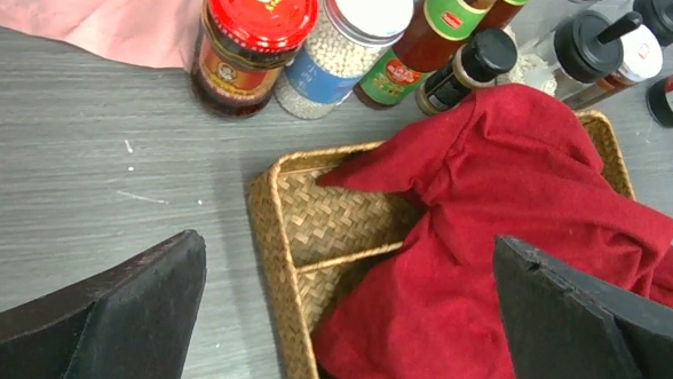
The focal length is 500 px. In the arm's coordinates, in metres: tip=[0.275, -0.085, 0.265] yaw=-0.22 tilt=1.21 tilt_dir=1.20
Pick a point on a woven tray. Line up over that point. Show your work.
Woven tray: at (326, 229)
Going straight down, the gripper lands at: (226, 299)
Offset right in the picture ~ 0.077 m
Offset up in the picture ~ 0.059 m
Picture right, in the arm's axes = (cos(yaw), sin(yaw)) = (cos(-0.22), sin(-0.22)) = (0.976, -0.218)
Picture up, in the arm's axes = (-sin(yaw), cos(yaw)) = (0.218, 0.976)
Move = offset right * picture right + offset up * picture up = 0.077 * (0.976, -0.218) + 0.059 * (0.218, 0.976) = (0.088, 0.041) m
Goal = tip + move = (0.275, -0.085) + (0.088, 0.041) = (0.363, -0.044) m
Distance to move = sqrt(0.088**2 + 0.041**2) = 0.097 m
Lined up already (within 0.02 m)? 0.097 >= 0.02, so no
